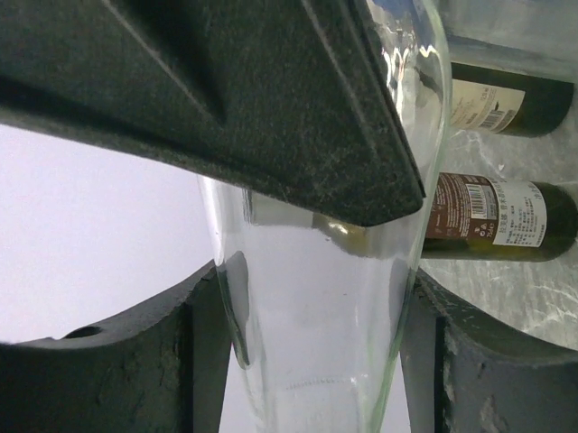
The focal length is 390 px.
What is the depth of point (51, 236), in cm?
54.0
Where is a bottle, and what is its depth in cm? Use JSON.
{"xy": [499, 220], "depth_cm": 30.8}
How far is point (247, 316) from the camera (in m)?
0.103
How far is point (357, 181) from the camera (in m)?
0.067
